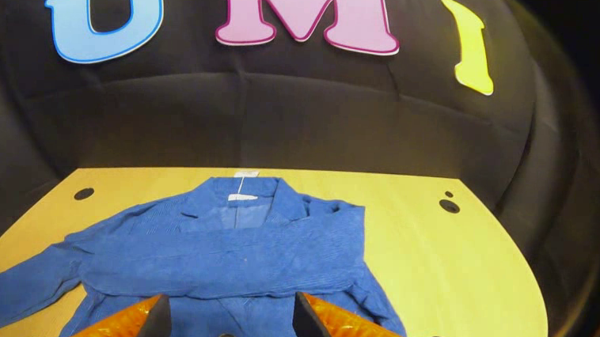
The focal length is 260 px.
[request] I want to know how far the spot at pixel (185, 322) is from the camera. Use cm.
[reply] Around 20.7 centimetres.
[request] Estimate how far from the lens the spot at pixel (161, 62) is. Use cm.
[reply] 43.6 centimetres from the camera.
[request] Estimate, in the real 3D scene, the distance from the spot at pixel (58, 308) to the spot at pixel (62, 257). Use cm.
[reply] They're about 10.9 centimetres apart.
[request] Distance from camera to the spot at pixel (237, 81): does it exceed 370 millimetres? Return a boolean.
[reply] true
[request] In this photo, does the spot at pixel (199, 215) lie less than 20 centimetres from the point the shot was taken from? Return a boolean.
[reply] false
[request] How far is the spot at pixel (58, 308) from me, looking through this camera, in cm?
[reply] The spot at pixel (58, 308) sits about 16.7 centimetres away.
